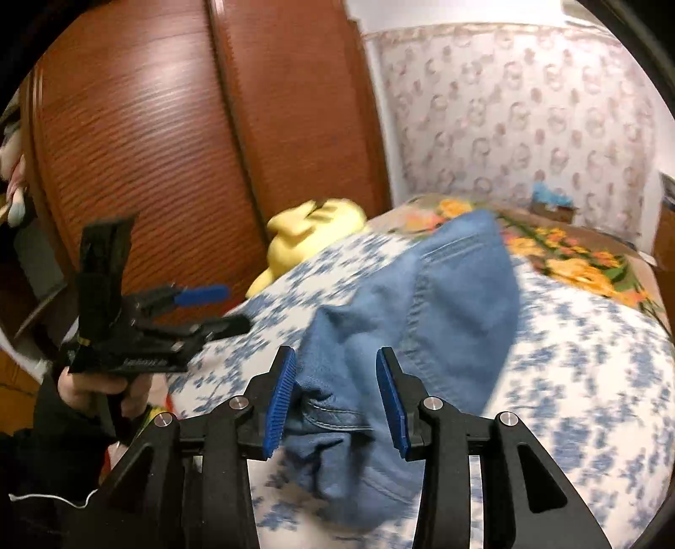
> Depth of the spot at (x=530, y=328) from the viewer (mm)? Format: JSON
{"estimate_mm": 271}
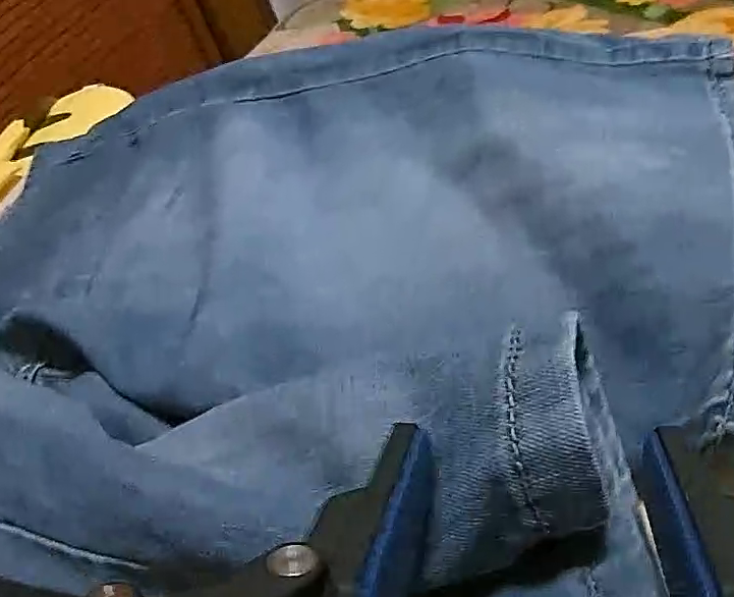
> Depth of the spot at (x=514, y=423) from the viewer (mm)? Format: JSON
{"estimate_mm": 110}
